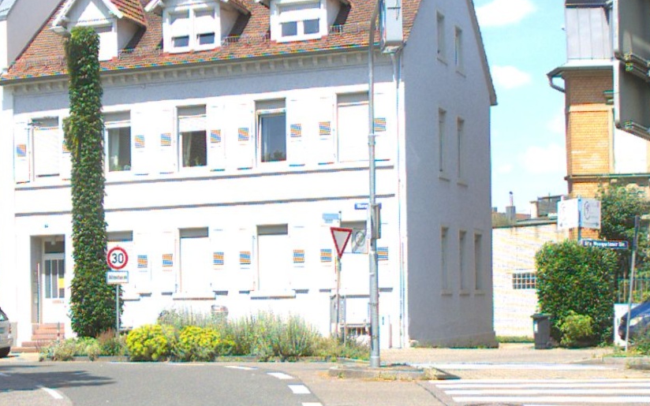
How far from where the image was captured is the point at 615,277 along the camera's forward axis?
39181mm

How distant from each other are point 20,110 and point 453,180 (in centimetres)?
1436

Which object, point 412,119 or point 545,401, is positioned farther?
point 412,119

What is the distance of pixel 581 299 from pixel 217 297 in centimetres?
1077

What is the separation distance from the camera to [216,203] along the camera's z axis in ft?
127

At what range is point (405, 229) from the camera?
37066 mm

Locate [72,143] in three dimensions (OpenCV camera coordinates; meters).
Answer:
(-6.91, -1.58, 34.68)

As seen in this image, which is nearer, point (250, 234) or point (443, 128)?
point (250, 234)

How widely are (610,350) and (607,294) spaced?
271 inches

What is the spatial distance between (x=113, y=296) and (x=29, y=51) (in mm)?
11572

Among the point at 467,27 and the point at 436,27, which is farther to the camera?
the point at 467,27

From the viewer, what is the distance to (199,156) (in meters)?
45.0

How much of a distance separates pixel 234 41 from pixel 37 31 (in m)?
7.90

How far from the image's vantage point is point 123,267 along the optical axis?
3358 cm

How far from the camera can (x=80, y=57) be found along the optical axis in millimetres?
34655

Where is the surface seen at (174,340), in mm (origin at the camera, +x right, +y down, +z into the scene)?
(-3731, 3256, 31379)

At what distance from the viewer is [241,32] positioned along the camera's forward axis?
130ft

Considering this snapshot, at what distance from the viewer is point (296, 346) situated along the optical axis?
1189 inches

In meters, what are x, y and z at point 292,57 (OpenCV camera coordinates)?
(-1.00, -4.10, 38.28)

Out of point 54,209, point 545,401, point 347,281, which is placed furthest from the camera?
point 54,209

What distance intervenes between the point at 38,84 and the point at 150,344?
40.7ft

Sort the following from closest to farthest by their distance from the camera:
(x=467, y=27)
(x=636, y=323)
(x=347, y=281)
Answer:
(x=636, y=323) → (x=347, y=281) → (x=467, y=27)

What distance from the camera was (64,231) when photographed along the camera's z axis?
40.4 metres
